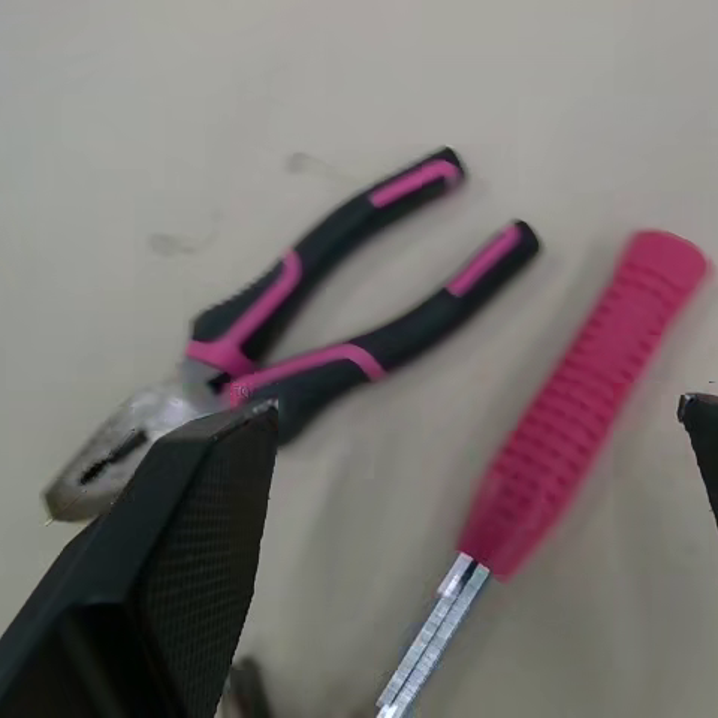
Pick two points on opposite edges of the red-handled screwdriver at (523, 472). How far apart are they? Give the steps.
Actual size ~ 2.1 cm
Edge pixels: (495, 456), (568, 500)
Size in pixels = sqrt((568 - 495)**2 + (500 - 456)**2) = 85 px
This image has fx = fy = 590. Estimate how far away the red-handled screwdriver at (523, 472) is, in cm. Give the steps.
Distance from the camera = focal length * actual size / size in pixels = 590 * 2.1 / 85 = 14.6 cm
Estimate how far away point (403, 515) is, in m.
0.157
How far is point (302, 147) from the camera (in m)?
0.210
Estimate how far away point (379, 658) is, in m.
0.144
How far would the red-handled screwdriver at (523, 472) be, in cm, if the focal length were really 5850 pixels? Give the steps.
Distance from the camera = focal length * actual size / size in pixels = 5850 * 2.1 / 85 = 144.5 cm
